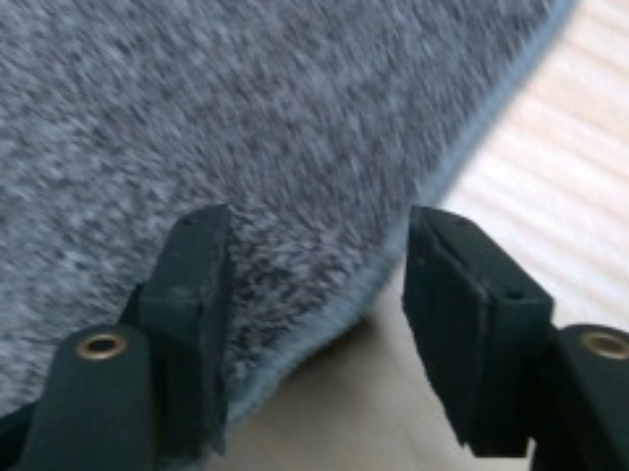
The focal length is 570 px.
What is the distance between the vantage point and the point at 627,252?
5.35 inches

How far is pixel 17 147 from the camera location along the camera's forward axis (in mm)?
104

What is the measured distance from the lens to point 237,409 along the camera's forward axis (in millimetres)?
111

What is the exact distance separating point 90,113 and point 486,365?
0.09 metres

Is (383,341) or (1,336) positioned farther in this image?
(383,341)

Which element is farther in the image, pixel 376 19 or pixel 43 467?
pixel 376 19

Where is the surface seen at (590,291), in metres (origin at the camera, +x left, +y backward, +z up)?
(-0.061, -0.132, -0.012)

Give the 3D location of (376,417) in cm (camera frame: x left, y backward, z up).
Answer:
(-1.2, -11.6, -3.6)

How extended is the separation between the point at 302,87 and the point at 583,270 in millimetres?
75

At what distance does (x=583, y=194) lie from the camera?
138 mm

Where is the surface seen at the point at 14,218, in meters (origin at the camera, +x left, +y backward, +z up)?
(0.054, -0.098, 0.003)

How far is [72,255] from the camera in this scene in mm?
97

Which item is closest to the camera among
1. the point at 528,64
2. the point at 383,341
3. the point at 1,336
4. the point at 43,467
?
the point at 43,467

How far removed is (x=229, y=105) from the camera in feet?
0.37

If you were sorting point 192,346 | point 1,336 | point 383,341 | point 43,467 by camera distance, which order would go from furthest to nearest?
1. point 383,341
2. point 1,336
3. point 192,346
4. point 43,467

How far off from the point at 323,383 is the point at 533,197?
0.07 m

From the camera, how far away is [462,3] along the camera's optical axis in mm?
147

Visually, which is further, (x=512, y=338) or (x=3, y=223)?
(x=3, y=223)

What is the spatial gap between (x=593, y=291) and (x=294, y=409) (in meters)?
0.07

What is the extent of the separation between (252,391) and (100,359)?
53mm

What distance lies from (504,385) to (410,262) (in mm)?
27

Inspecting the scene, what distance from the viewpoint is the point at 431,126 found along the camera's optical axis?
0.14 m

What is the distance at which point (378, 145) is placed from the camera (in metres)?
0.13
